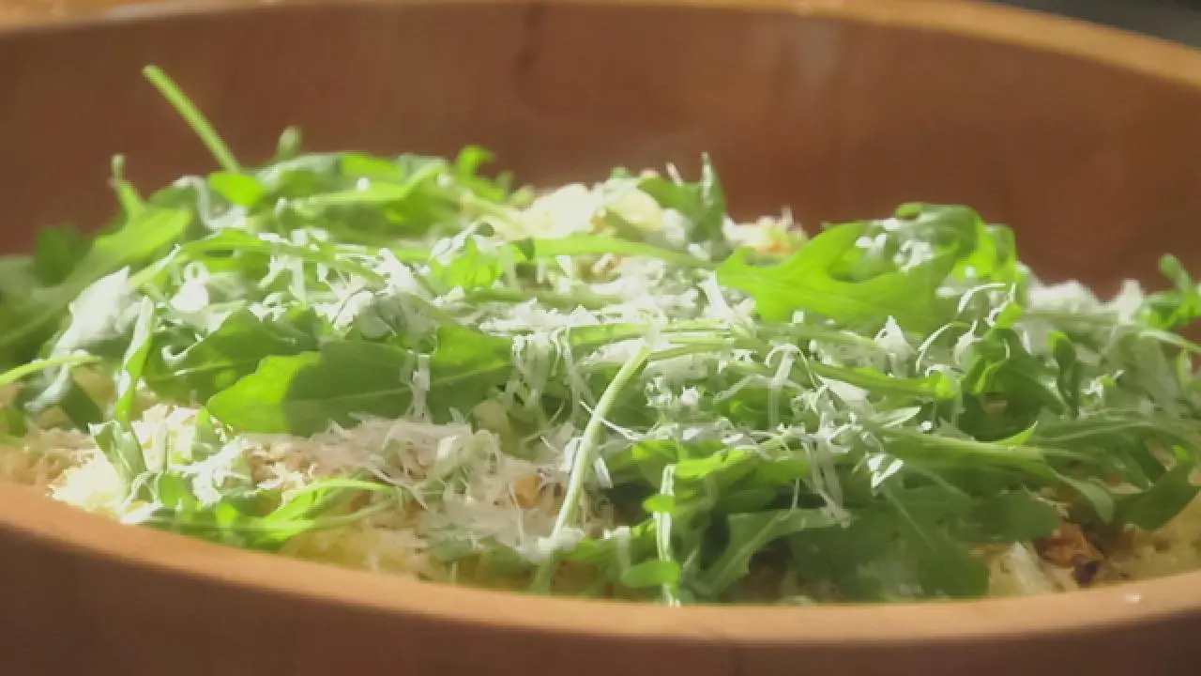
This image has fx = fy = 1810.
measured depth of the arugula stem at <586, 462> (cm) = 37.7
point <187, 355> to the leafy green at <361, 384> dist (cm) = 4.3
camera depth of the leafy green at <361, 384> (cm) = 39.2
point <729, 468> observed depth (cm) = 37.2
